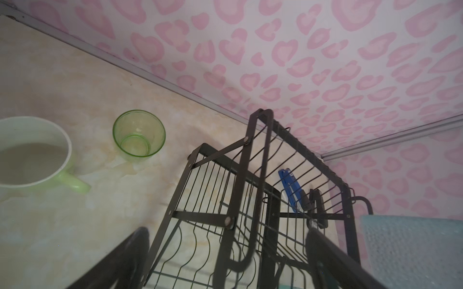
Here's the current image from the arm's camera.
The pale-green mug at (36, 146) is how far from the camera (meters)? Round it. -> 0.26 meters
Which side would I find the pale-green mug at (36, 146) on relative to my fingers, left or right? -> left
